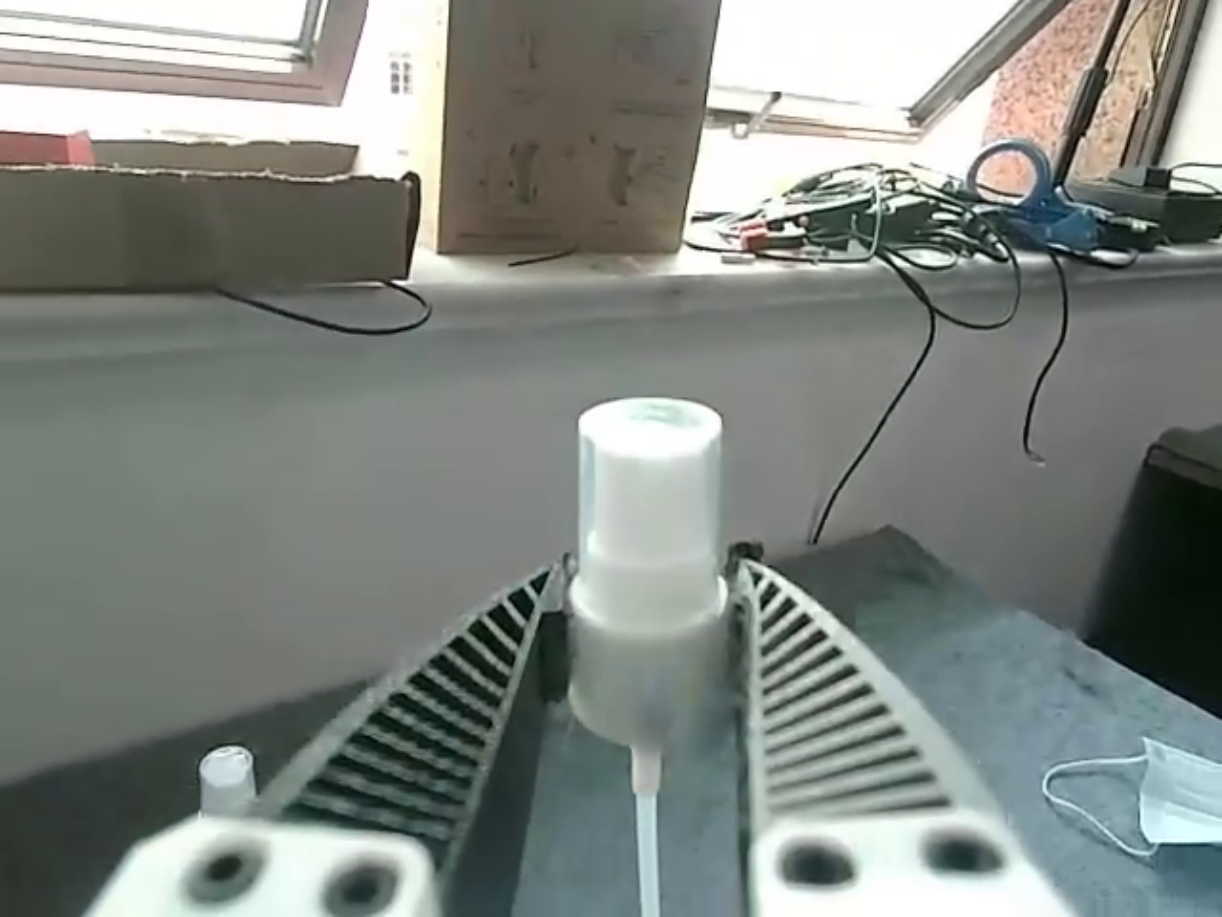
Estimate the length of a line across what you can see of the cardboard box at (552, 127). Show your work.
Real size ≈ 18.5 cm
Edge pixels: (415, 127), (699, 127)
Size in the image = 699 - 415 = 284 px
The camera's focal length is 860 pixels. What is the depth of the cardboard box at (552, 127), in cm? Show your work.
Depth = focal length · real size / size in the image = 860 · 18.5 / 284 = 56.0 cm
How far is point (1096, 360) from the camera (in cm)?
96.7
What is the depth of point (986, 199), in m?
0.84
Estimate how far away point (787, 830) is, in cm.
7.9
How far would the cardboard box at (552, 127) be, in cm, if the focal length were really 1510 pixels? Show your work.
Depth = focal length · real size / size in the image = 1510 · 18.5 / 284 = 98.4 cm
